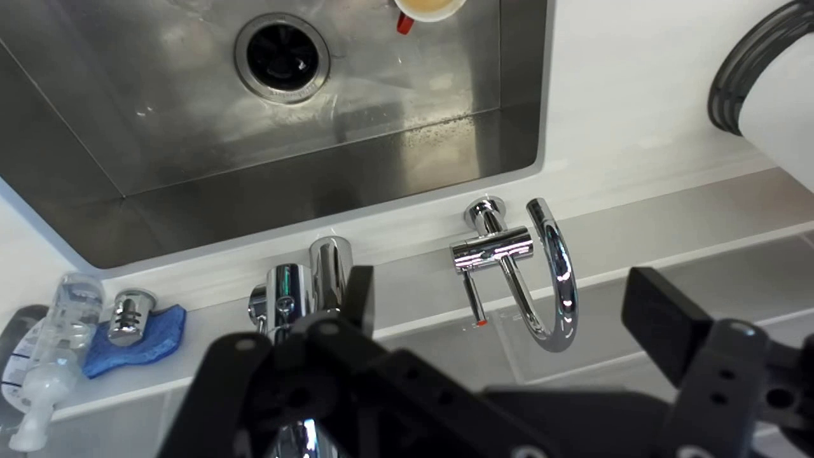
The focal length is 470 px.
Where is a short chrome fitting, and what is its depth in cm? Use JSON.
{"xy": [130, 318], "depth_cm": 55.5}
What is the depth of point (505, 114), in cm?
68.3
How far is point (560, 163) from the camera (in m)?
0.581
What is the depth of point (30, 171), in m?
0.503
